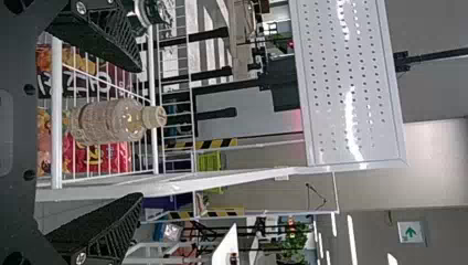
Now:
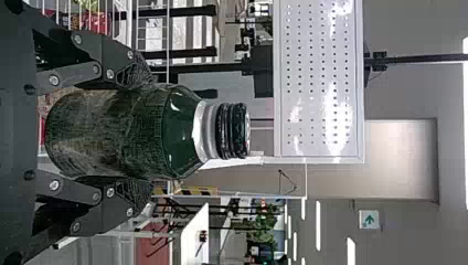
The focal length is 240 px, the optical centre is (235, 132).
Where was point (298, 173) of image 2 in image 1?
[327, 186]
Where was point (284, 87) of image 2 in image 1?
[310, 93]
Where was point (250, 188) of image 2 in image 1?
[277, 205]
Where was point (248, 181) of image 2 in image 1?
[275, 198]
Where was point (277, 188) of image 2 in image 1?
[306, 203]
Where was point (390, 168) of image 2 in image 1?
[427, 173]
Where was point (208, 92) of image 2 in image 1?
[226, 111]
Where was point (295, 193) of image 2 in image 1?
[325, 208]
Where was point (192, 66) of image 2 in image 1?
[209, 87]
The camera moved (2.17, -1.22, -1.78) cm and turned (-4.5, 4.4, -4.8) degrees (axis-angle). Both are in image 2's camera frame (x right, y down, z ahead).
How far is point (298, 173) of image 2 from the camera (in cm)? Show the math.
In image 1: (327, 186)
Lens distortion: small
With the camera's turn undone = (327, 186) rotated by (4.5, -4.4, 4.8) degrees = (301, 172)
Parallax in x = 301 - 298 = 3 px, too small to triangulate
Depth ≈ 195.3 cm
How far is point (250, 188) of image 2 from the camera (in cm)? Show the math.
In image 1: (277, 205)
Lens distortion: small
With the camera's turn undone = (277, 205) rotated by (4.5, -4.4, 4.8) degrees = (252, 187)
Parallax in x = 252 - 250 = 2 px, too small to triangulate
Depth ≈ 201.3 cm
